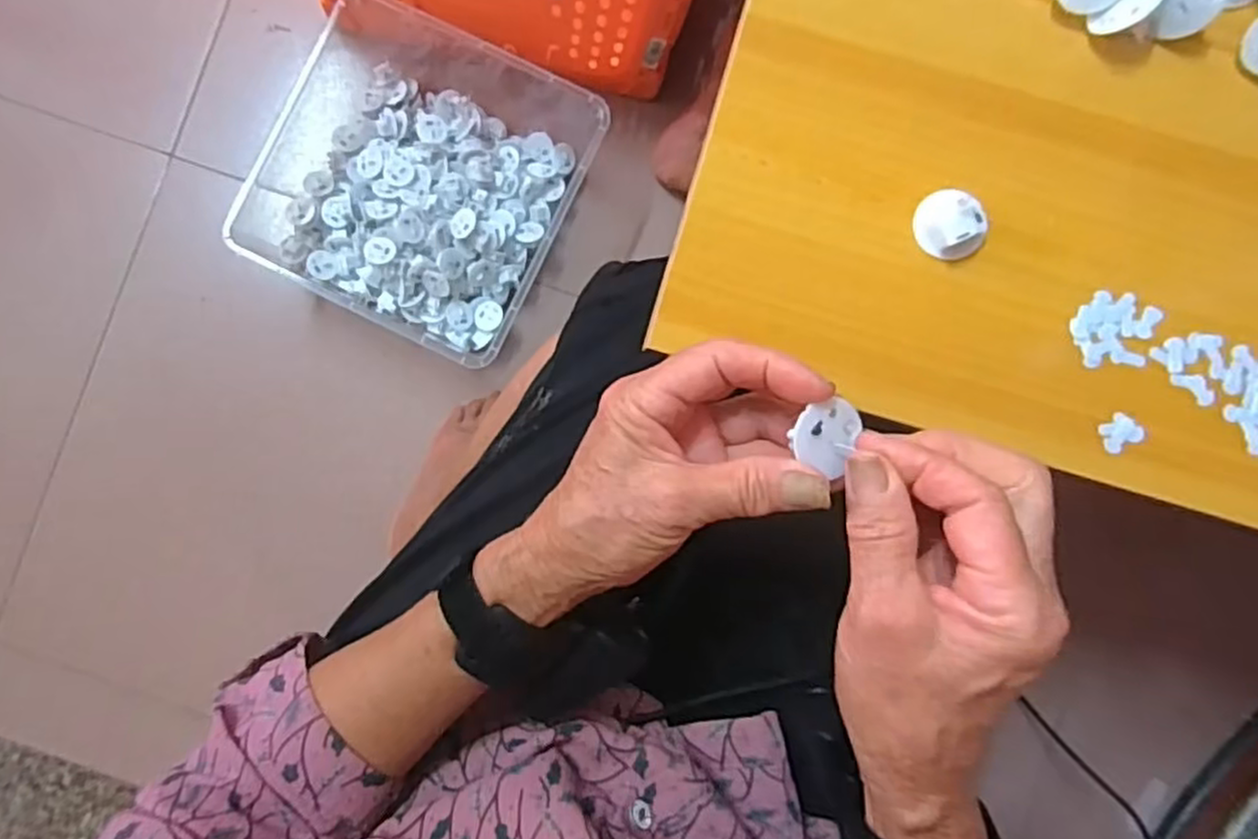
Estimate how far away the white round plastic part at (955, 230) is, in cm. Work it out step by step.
Edges: (911, 225), (989, 225)
True size ≈ 3.7 cm
Size in the image = 989 - 911 = 78 px
Focal length ≈ 720 px
Depth = focal length × true size / size in the image = 720 × 3.7 / 78 = 34.2 cm
